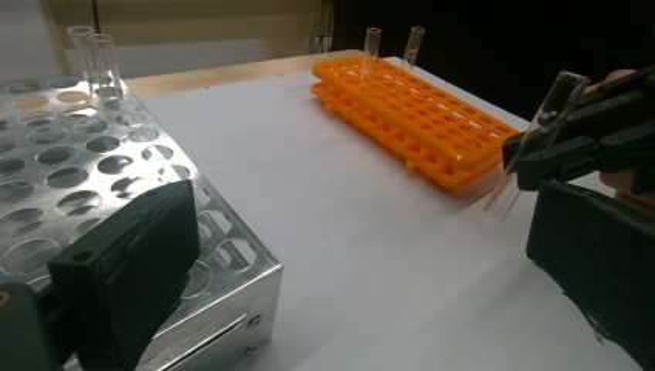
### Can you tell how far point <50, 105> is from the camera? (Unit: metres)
roughly 0.226 metres

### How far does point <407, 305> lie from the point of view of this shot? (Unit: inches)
roughly 9.4 inches

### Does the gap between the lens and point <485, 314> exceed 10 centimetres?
yep

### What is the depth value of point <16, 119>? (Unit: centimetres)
roughly 20.9 centimetres

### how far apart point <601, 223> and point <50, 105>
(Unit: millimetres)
roughly 298 millimetres

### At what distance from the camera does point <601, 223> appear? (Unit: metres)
roughly 0.071 metres

